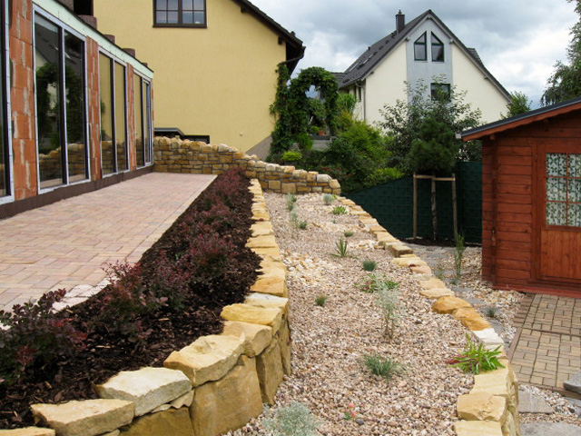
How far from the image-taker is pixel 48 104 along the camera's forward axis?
7.98m

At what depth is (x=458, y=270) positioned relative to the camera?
1080cm

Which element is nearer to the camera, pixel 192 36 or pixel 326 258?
pixel 326 258

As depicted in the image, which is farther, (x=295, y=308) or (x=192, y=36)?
(x=192, y=36)

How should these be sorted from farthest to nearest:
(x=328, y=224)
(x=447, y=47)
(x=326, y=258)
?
(x=447, y=47), (x=328, y=224), (x=326, y=258)

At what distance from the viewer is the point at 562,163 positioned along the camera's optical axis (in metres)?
9.64

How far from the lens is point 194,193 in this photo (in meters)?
10.1

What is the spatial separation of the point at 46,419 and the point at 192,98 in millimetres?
19024

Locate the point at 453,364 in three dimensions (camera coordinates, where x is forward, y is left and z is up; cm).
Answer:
(406, -105, -95)

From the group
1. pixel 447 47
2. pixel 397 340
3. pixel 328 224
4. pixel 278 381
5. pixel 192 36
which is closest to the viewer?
pixel 278 381

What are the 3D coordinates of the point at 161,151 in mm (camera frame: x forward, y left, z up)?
(15781, 3250, 1676)

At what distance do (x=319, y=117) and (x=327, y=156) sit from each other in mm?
2299

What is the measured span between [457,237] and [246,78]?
1001 cm

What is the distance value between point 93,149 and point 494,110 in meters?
27.1

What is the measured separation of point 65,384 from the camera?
257 centimetres

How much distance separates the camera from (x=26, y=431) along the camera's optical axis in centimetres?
213

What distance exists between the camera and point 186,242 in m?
5.57

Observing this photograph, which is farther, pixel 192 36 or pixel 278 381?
pixel 192 36

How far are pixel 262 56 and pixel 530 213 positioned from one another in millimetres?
12502

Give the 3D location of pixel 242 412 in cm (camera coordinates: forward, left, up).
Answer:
(303, 23, -94)

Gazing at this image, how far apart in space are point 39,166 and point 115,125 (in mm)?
4204

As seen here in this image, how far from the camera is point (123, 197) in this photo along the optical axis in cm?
926

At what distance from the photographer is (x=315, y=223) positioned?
10.0 meters
